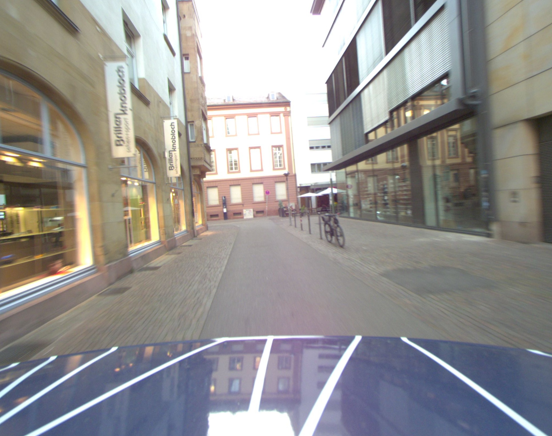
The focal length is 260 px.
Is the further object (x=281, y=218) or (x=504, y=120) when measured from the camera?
(x=281, y=218)

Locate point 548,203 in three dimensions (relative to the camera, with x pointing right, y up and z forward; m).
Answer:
(6.57, 0.36, 6.44)

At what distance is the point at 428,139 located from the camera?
33.9 feet

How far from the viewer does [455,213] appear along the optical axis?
400 inches

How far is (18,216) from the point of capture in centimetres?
1208

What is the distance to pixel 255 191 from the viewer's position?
31.3m

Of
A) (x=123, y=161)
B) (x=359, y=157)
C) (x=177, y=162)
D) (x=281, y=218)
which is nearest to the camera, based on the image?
(x=123, y=161)

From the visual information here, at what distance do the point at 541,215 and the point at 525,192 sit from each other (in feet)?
2.22

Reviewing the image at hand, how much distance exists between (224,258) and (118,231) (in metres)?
3.23

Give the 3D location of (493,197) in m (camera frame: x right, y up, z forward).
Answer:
(6.00, 0.57, 7.31)

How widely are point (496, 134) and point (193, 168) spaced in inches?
504

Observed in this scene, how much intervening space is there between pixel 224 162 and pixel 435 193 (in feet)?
81.0

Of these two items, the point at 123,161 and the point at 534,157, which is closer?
the point at 123,161

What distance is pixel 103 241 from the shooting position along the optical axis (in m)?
5.44

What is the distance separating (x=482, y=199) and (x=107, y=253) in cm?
984

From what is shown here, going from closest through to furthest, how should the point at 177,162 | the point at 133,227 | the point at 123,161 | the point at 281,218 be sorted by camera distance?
the point at 123,161 < the point at 133,227 < the point at 177,162 < the point at 281,218

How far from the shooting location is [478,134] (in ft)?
24.5

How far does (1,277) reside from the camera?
367 cm

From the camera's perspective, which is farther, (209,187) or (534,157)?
(209,187)

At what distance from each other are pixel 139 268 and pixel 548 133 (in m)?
10.8

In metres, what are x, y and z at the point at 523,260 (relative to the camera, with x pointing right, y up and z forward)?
(5.61, -0.96, 6.08)

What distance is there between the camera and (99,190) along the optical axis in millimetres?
5396

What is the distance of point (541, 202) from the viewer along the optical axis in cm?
653
